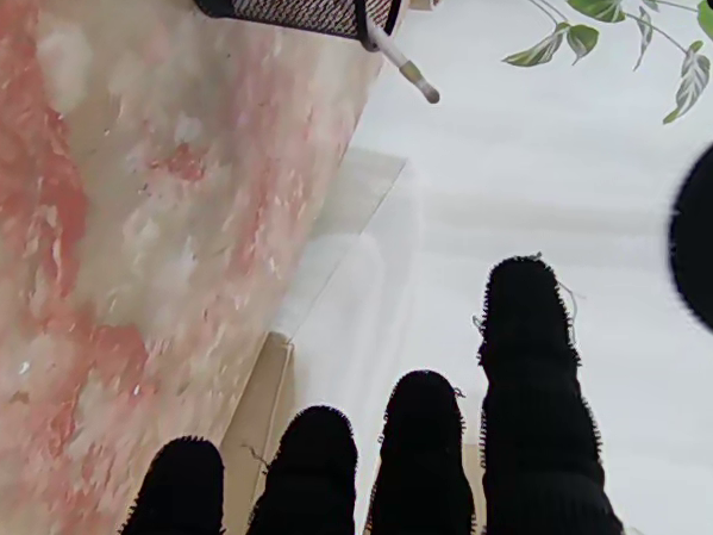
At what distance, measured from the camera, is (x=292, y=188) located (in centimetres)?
57.7

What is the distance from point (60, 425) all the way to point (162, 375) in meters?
0.092

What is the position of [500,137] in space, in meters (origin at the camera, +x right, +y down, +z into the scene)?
(0.170, -0.152, 0.750)

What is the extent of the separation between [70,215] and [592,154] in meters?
0.600

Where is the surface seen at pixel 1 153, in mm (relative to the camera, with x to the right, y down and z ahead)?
(-134, -44, 261)

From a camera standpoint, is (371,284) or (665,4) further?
(665,4)

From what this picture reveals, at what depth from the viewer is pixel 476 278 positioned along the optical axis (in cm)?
65.2

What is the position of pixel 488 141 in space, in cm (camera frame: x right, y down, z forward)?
(15.5, -14.7, 74.6)

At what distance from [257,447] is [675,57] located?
2.323 ft

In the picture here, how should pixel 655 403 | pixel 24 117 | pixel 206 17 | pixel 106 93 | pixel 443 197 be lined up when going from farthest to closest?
pixel 443 197
pixel 655 403
pixel 206 17
pixel 106 93
pixel 24 117

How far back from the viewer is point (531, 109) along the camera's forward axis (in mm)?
772

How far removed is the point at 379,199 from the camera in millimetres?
701

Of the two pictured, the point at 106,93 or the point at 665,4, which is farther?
the point at 665,4

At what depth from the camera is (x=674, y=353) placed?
23.69 inches

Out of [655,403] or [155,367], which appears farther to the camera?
[655,403]

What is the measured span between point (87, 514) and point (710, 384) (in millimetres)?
523

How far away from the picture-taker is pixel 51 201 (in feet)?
0.960

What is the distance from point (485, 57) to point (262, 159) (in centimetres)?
43.9

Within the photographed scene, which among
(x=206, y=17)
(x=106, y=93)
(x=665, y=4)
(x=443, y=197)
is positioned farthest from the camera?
(x=665, y=4)

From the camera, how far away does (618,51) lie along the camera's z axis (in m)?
0.822

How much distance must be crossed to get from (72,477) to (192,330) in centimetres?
12.2

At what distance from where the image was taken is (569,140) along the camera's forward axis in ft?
2.453

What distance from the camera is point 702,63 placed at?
0.810m
